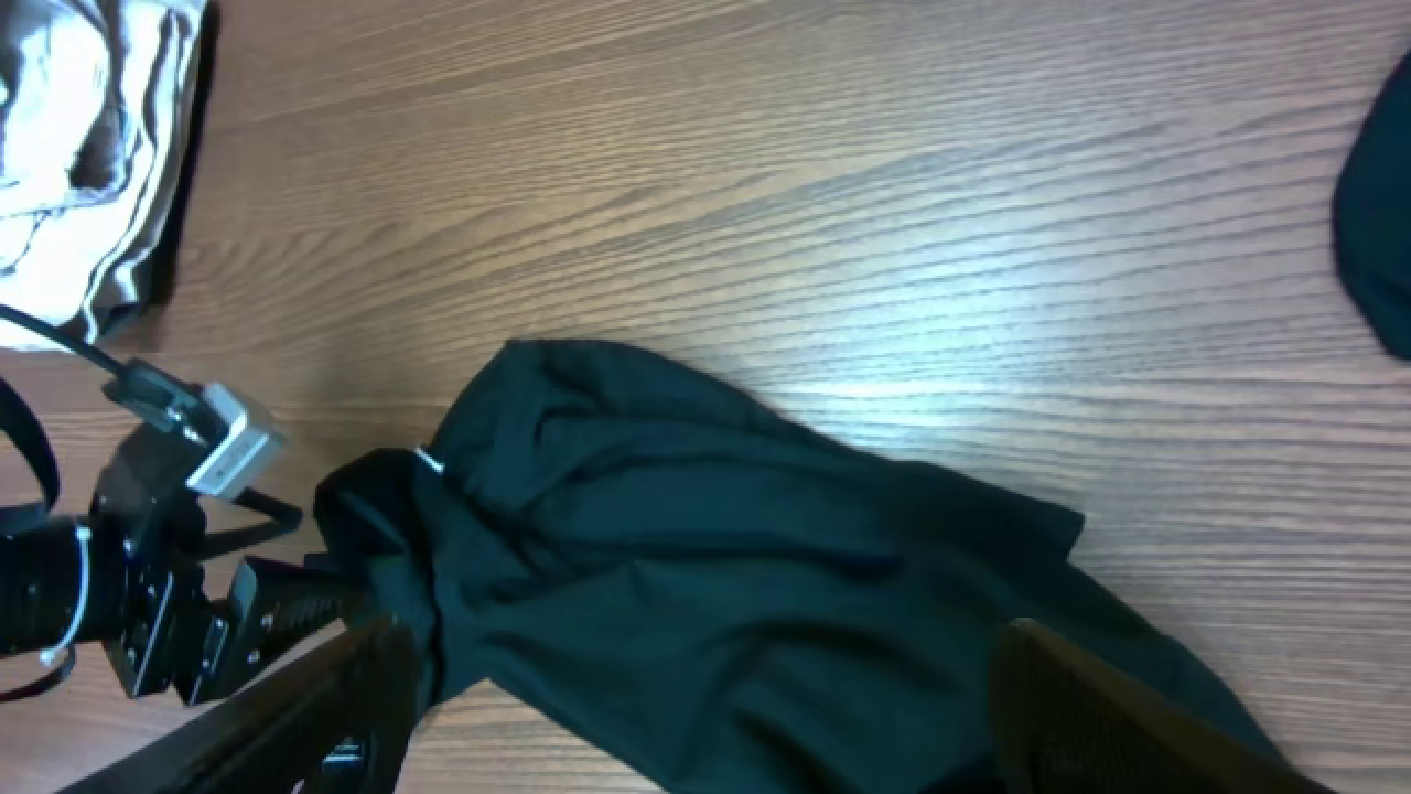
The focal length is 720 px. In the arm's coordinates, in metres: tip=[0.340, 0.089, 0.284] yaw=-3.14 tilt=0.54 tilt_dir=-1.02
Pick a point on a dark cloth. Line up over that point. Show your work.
Dark cloth: pixel (733, 587)
Spot straight below the gripper: (868, 478)
Error right in the picture ≈ -0.070 m
Error up in the picture ≈ -0.060 m
Picture right, in the arm's axes = (cos(yaw), sin(yaw)) = (cos(-3.14), sin(-3.14)) = (-1.000, -0.002)
Picture up, in the arm's axes = (-sin(yaw), cos(yaw)) = (0.002, -1.000)
Move = error right × picture right + error up × picture up = -0.070 × (-1.000, -0.002) + (-0.060) × (0.002, -1.000) = (0.070, 0.060) m
Goal = tip + move = (0.340, 0.089) + (0.070, 0.060) = (0.410, 0.149) m
Distance to move = √(0.070² + 0.060²) = 0.092 m
Lined up to begin with (within 0.02 m)? 0.092 ≥ 0.02, so no
